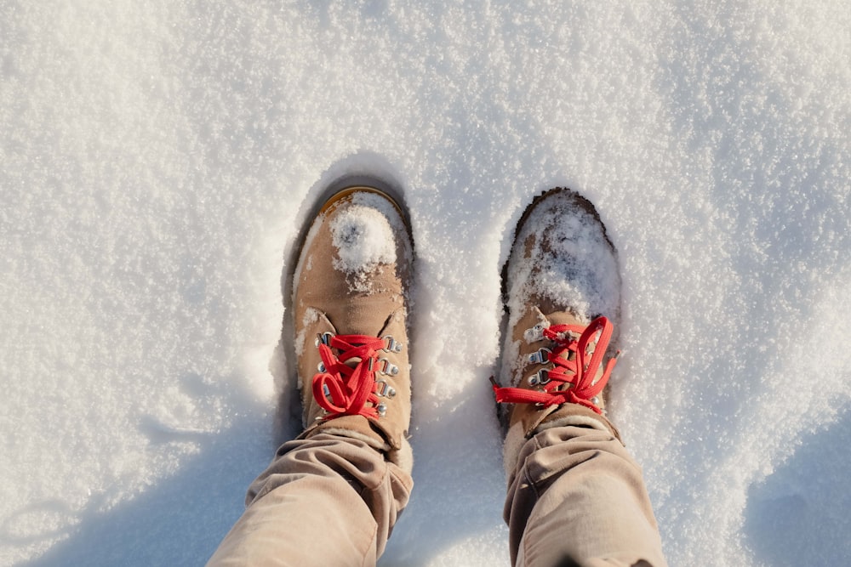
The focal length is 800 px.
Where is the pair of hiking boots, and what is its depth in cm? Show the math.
Position in the image: (377, 318)
Opposite edges: (295, 326), (617, 313)
Apparent size = √((617 − 295)² + (326 − 313)²) = 322 px
Actual size ≈ 28.9 cm
Depth = focal length × actual size ÷ apparent size = 800 × 28.9 ÷ 322 = 71.8 cm
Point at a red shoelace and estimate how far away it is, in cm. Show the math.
Position in the image: (569, 368)
Opposite edges: (506, 403), (613, 329)
Apparent size = √((613 − 506)² + (403 − 329)²) = 130 px
Actual size ≈ 11.1 cm
Depth = focal length × actual size ÷ apparent size = 800 × 11.1 ÷ 130 = 68.3 cm
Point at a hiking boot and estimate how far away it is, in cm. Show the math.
Position in the image: (356, 321)
Opposite edges: (351, 189), (359, 439)
Apparent size = √((359 − 351)² + (439 − 189)²) = 250 px
Actual size ≈ 22.4 cm
Depth = focal length × actual size ÷ apparent size = 800 × 22.4 ÷ 250 = 71.7 cm
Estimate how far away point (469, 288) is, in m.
0.695
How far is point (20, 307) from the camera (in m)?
0.694
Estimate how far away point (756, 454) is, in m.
0.694
